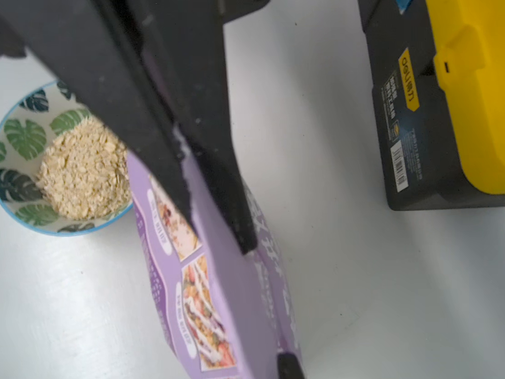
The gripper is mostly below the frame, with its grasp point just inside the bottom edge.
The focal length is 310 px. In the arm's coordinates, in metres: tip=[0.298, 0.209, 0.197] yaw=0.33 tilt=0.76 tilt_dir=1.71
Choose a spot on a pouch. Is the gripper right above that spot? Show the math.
Pouch: pixel (221, 303)
Where the gripper would land: (237, 315)
Error right in the picture ≈ -0.018 m
Error up in the picture ≈ 0.019 m
Picture right, in the arm's axes = (cos(yaw), sin(yaw)) = (cos(0.33), sin(0.33)) = (0.946, 0.324)
Picture up, in the arm's axes = (-sin(yaw), cos(yaw)) = (-0.324, 0.946)
Move = error right * picture right + error up * picture up = -0.018 * (0.946, 0.324) + 0.019 * (-0.324, 0.946) = (-0.023, 0.012) m
Goal = tip + move = (0.298, 0.209) + (-0.023, 0.012) = (0.275, 0.221) m
Distance to move = sqrt((-0.023)^2 + 0.012^2) = 0.026 m
Lined up (within 0.02 m)? 0.026 >= 0.02, so no
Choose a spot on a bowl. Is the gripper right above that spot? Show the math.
Bowl: pixel (6, 189)
Where the gripper would land: (237, 315)
Error right in the picture ≈ -0.178 m
Error up in the picture ≈ 0.086 m
Picture right, in the arm's axes = (cos(yaw), sin(yaw)) = (cos(0.33), sin(0.33)) = (0.946, 0.324)
Picture up, in the arm's axes = (-sin(yaw), cos(yaw)) = (-0.324, 0.946)
Move = error right * picture right + error up * picture up = -0.178 * (0.946, 0.324) + 0.086 * (-0.324, 0.946) = (-0.196, 0.024) m
Goal = tip + move = (0.298, 0.209) + (-0.196, 0.024) = (0.102, 0.233) m
Distance to move = sqrt((-0.196)^2 + 0.024^2) = 0.197 m
Lined up (within 0.02 m)? 0.197 >= 0.02, so no
